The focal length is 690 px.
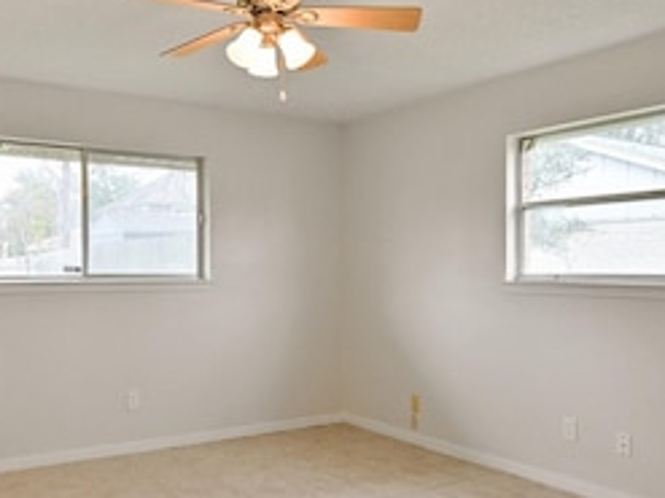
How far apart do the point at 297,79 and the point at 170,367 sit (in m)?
2.04

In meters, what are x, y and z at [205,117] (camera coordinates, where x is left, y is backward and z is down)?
(0.91, -4.73, -0.92)

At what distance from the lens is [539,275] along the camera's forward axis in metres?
4.24

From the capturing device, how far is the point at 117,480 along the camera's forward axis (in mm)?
3753

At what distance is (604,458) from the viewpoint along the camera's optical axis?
387 cm

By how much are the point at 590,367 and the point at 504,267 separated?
74 cm

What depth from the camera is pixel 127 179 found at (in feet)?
14.4

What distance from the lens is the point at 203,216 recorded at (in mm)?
4746

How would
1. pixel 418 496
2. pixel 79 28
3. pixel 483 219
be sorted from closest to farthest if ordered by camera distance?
pixel 79 28, pixel 418 496, pixel 483 219

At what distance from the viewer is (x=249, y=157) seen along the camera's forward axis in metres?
4.96

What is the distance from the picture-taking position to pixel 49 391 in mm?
3985

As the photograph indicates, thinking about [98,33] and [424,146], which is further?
[424,146]

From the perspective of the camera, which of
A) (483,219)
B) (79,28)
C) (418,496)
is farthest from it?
(483,219)

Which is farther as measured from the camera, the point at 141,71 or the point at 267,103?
the point at 267,103

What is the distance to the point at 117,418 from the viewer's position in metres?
4.26

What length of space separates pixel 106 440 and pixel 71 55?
235 centimetres

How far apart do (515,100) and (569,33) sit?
714mm

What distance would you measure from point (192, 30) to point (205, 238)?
70.7 inches

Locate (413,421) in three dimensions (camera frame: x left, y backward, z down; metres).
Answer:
(-0.50, -4.90, 1.18)

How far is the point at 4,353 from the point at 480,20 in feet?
10.2

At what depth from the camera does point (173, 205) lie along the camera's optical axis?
4632mm

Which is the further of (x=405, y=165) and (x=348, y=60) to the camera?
(x=405, y=165)

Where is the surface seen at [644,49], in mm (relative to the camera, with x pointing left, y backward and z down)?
(-1487, -3739, -983)
